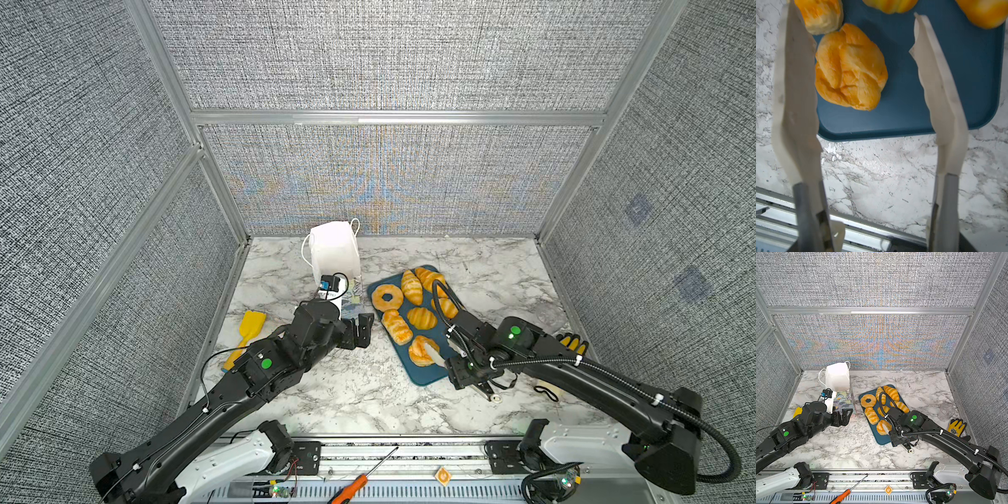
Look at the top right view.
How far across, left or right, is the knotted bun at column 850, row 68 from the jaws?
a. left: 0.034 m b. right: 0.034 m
a
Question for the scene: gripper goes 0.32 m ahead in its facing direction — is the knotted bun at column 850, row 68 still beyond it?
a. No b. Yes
a
